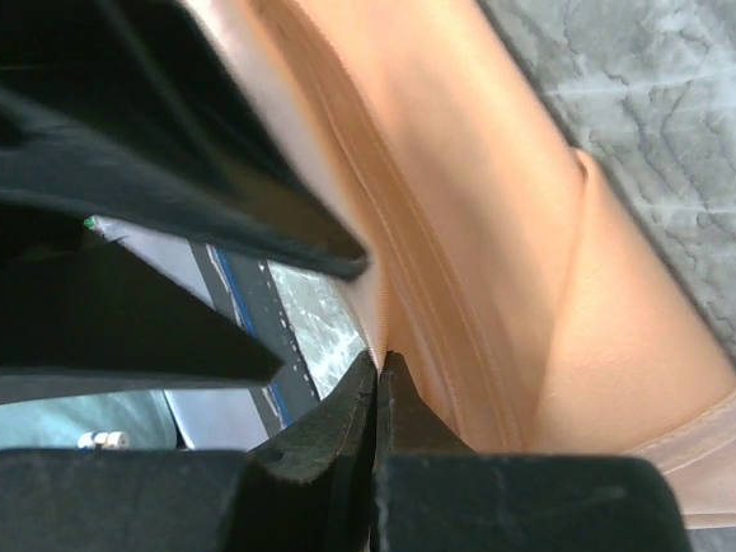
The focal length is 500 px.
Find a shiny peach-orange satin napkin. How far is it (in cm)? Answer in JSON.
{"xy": [539, 323], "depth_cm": 13.4}
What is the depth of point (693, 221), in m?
0.117
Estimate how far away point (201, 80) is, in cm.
12.4
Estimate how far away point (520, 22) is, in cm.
13.4
